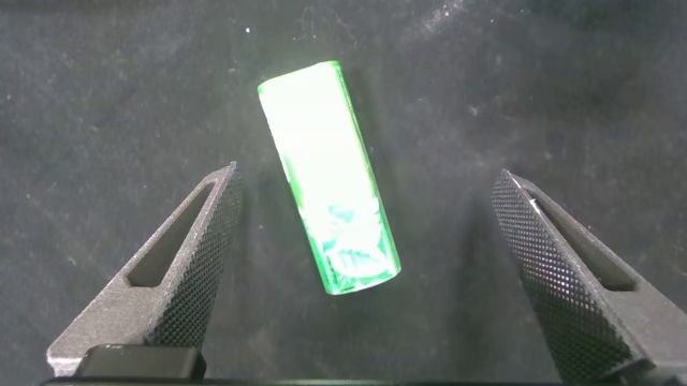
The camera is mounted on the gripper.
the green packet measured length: 7.7 centimeters
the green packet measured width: 2.8 centimeters
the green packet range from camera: 11.4 centimeters
